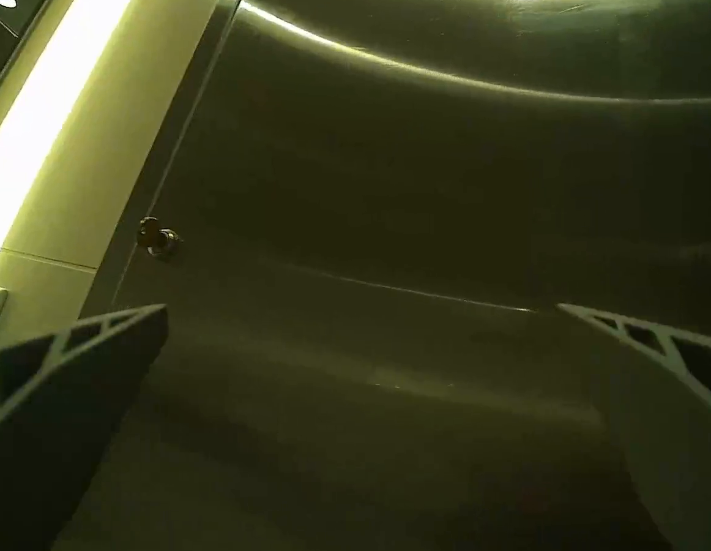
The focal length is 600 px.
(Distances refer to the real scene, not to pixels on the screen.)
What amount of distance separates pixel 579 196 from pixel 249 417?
0.229m

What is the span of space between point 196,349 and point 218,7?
306 mm

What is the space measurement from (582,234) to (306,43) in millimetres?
259

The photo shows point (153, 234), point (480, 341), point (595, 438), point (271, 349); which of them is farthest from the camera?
point (153, 234)

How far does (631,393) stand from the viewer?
93 millimetres

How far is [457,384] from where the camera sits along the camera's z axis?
32.6 centimetres

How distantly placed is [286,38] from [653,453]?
43.8cm

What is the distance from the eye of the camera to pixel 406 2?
42.9 centimetres

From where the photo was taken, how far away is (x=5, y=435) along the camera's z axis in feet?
0.243

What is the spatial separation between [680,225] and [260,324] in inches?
9.82

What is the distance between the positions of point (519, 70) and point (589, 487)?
25.1 cm

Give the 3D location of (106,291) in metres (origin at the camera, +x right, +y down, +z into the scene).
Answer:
(-0.177, 0.015, 0.424)

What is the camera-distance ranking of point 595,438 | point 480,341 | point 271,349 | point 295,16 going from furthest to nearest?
point 295,16 → point 271,349 → point 480,341 → point 595,438

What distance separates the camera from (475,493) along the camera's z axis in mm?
306

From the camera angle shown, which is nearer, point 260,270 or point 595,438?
point 595,438

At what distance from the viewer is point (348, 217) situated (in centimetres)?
38.0

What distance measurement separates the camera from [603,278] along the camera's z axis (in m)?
0.318

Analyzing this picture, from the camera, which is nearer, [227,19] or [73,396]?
[73,396]

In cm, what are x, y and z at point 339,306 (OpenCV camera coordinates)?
(-1.0, 2.0, 36.2)

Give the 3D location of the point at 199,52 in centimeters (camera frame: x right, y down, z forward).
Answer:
(-13.5, -18.5, 48.2)

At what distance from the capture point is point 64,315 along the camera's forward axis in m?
0.434

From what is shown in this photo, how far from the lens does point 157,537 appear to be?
35.0 cm

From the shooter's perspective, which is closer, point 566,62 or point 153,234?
point 566,62
